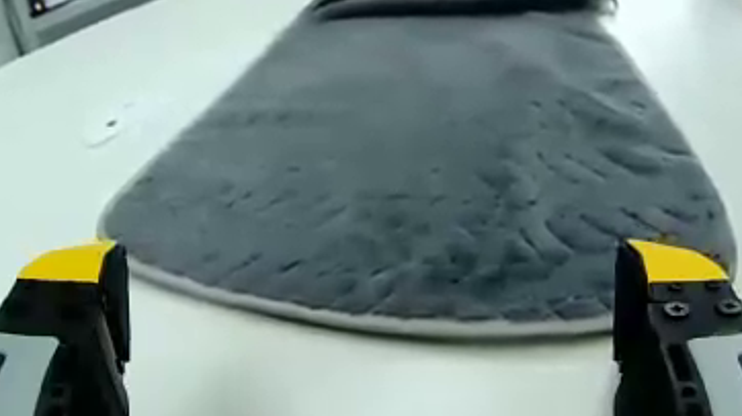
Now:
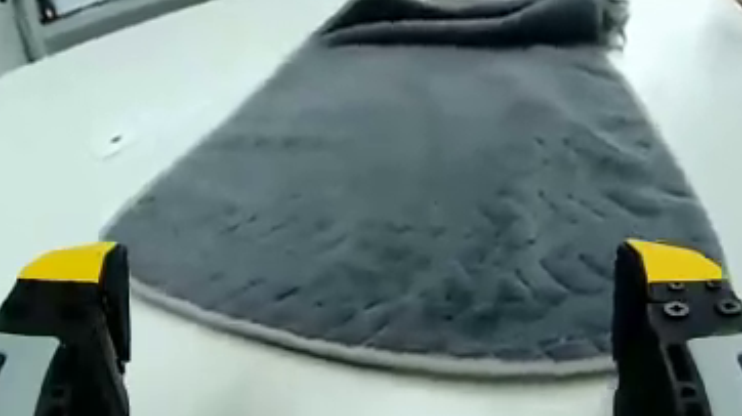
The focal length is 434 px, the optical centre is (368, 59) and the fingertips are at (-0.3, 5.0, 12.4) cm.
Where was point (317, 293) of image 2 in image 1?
[319, 264]
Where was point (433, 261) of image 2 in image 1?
[434, 227]
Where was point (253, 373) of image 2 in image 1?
[258, 348]
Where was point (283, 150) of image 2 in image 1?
[278, 125]
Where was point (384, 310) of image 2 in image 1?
[389, 277]
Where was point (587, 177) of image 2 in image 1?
[583, 136]
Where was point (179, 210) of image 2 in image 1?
[176, 189]
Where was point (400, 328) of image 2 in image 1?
[406, 295]
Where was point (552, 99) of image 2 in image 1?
[546, 64]
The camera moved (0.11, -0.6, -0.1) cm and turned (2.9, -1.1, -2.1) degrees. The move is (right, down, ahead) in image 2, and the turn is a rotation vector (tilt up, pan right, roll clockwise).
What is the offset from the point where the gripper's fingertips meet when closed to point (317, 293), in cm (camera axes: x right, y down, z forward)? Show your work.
In image 1: (319, 264)
Lens distortion: too large to triangulate
Depth ≈ 16.5 cm
Right of the camera ≈ -2.2 cm
Down from the camera ≈ 10.0 cm
Offset = (right, down, depth) − fingertips = (-2.2, 10.0, 16.5) − (-0.3, 5.0, 12.4) = (-1.9, 5.0, 4.1) cm
Between the fingers? no
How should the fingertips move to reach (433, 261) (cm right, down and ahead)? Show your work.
In image 1: (434, 227)
Lens distortion: too large to triangulate
Depth ≈ 17.6 cm
Right of the camera ≈ 2.9 cm
Down from the camera ≈ 8.9 cm
Offset = (right, down, depth) − fingertips = (2.9, 8.9, 17.6) − (-0.3, 5.0, 12.4) = (3.2, 3.9, 5.2) cm
Between the fingers? no
